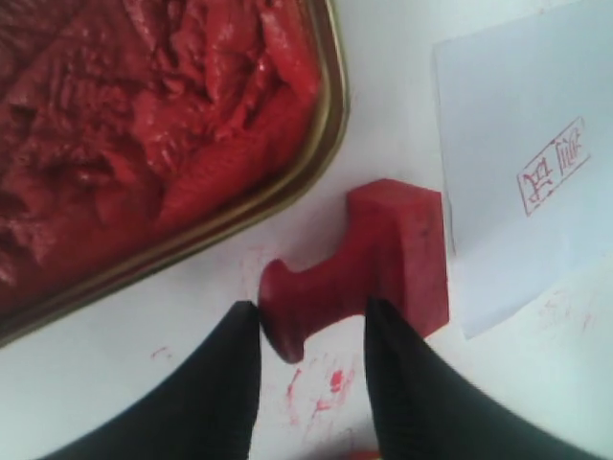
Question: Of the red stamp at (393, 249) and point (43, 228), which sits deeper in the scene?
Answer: The red stamp at (393, 249) sits farther back.

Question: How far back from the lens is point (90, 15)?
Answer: Maybe 3.6 in.

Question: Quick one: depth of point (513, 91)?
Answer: It's about 6.2 in away.

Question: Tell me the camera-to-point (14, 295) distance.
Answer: Somewhere near 3.5 in.

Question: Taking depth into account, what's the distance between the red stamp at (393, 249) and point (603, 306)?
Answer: About 6.1 in apart.

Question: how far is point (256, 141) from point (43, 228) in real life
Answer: Close to 1.8 in.

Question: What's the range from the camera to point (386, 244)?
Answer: Approximately 4.8 in.

